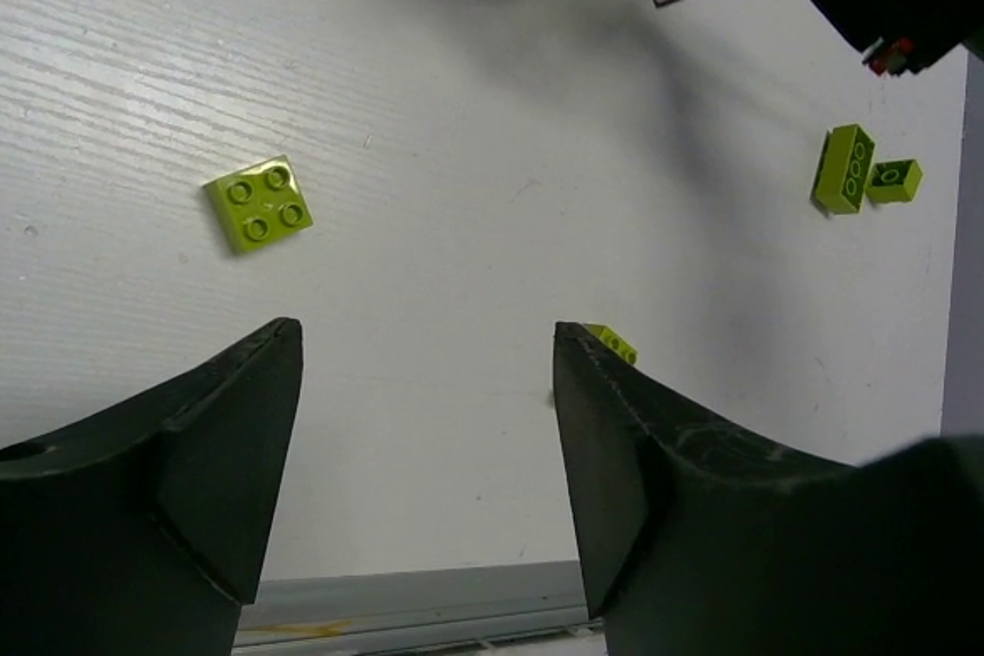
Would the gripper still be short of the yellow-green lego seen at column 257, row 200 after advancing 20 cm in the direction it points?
no

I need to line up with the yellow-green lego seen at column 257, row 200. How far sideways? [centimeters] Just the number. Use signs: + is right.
-7.3

